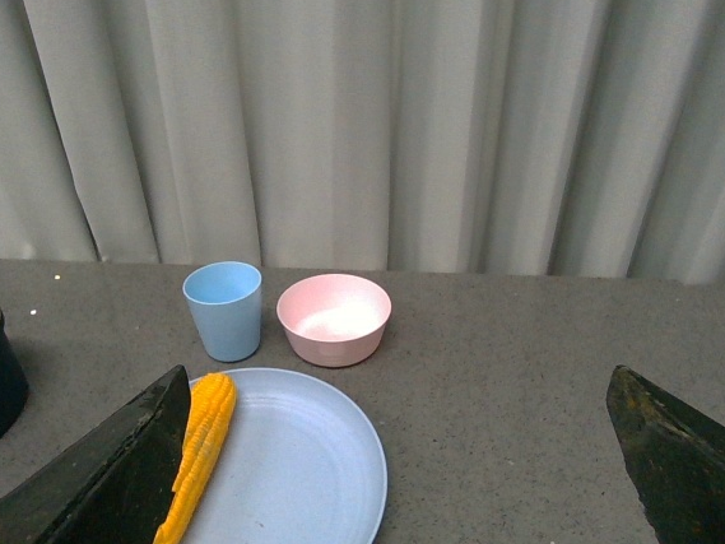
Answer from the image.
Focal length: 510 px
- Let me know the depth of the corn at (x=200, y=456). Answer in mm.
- about 374 mm
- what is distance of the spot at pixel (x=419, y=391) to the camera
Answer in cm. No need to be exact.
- about 49 cm
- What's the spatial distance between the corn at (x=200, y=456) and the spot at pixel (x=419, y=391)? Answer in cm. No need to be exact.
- about 21 cm
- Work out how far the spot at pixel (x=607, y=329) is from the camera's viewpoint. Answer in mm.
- about 583 mm
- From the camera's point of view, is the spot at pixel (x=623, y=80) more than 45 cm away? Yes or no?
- yes
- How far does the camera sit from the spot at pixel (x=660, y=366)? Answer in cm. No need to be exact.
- about 53 cm
